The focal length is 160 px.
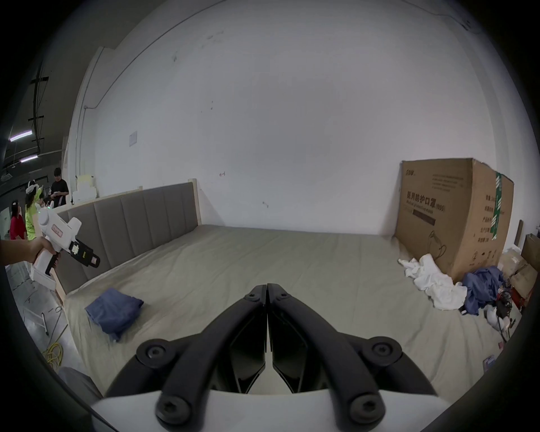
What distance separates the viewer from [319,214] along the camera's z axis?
3.324ft

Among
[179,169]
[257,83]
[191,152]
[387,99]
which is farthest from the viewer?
[179,169]

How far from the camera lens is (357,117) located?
0.780 metres

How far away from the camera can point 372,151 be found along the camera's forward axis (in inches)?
32.02

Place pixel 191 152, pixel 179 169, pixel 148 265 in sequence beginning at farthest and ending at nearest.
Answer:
pixel 179 169 → pixel 191 152 → pixel 148 265

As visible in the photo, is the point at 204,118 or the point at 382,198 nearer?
the point at 382,198

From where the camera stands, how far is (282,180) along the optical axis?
3.371 ft

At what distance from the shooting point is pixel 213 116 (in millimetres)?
1034

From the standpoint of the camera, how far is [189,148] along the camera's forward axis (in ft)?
3.804

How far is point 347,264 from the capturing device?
62.2 cm

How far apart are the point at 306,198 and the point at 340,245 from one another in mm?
375

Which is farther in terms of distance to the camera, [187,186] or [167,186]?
[187,186]

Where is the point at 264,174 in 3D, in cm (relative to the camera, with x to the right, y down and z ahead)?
(-3.9, -28.0, 105.2)

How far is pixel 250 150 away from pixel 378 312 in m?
1.107

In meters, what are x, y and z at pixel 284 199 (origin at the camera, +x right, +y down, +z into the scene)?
(0.098, -0.114, 1.056)

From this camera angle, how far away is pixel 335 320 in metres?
0.357

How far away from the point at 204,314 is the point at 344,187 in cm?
97.3

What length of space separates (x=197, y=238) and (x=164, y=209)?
296 mm

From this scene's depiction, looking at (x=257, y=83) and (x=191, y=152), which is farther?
(x=191, y=152)

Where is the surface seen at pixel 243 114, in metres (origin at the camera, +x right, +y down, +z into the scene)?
(-0.187, -0.724, 0.974)

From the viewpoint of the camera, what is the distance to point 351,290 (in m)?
0.460

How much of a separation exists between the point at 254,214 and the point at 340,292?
0.810m

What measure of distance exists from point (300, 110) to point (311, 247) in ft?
2.758
